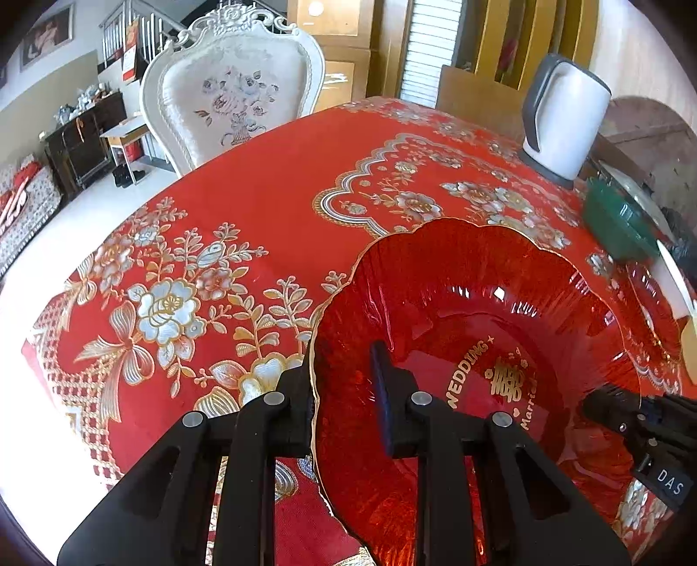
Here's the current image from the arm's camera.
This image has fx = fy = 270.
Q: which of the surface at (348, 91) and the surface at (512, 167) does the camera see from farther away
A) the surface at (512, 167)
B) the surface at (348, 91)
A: B) the surface at (348, 91)
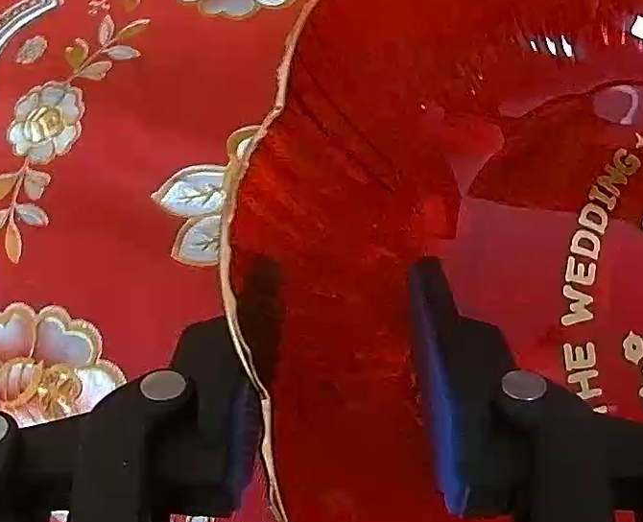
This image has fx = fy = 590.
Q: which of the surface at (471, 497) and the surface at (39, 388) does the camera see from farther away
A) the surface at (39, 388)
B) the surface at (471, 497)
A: A) the surface at (39, 388)
